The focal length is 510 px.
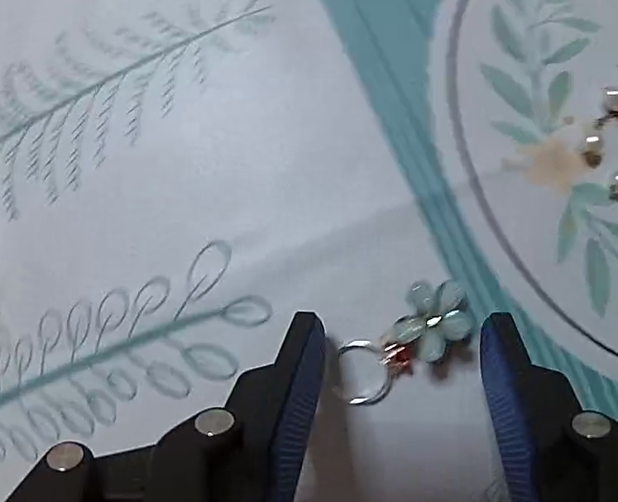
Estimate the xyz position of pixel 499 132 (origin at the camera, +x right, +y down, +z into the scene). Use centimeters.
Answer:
(5.6, -3.5, 14.1)

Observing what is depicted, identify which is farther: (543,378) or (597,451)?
(543,378)

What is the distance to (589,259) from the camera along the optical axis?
0.133 m

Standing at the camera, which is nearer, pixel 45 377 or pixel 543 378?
pixel 543 378

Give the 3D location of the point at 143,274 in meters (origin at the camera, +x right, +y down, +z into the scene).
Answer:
(-0.049, 0.007, 0.144)

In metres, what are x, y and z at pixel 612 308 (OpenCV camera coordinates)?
(0.088, 0.019, 0.130)

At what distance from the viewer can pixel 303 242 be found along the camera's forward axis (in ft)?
0.463

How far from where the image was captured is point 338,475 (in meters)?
0.131

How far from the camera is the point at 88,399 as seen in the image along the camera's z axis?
0.459 ft

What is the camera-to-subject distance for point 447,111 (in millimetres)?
144

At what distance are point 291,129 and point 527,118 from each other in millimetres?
72

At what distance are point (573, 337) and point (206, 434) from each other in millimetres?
105

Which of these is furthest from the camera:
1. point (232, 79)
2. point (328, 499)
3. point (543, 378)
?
point (232, 79)

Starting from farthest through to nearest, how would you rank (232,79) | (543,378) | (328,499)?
(232,79) > (328,499) > (543,378)

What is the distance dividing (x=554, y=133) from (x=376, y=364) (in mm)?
88

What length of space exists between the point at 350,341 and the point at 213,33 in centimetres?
10.6

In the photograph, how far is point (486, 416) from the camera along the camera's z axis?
0.424 ft

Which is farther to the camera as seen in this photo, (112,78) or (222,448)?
(112,78)

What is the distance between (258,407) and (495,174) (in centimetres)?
9.5

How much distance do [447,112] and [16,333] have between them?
0.153 meters

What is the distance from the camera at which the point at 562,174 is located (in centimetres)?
13.7

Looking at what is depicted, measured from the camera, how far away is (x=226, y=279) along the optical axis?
0.464 feet

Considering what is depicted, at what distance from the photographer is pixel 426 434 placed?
13.0cm
